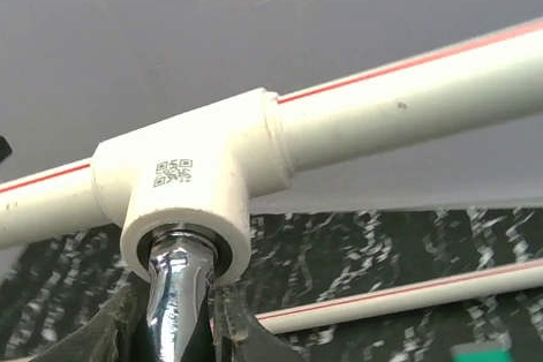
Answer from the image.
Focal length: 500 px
Operator: Tell me how far the end effector's fingertips are from the white pipe tee socket at (186, 193). [m] Round it.
Robot: 0.03 m.
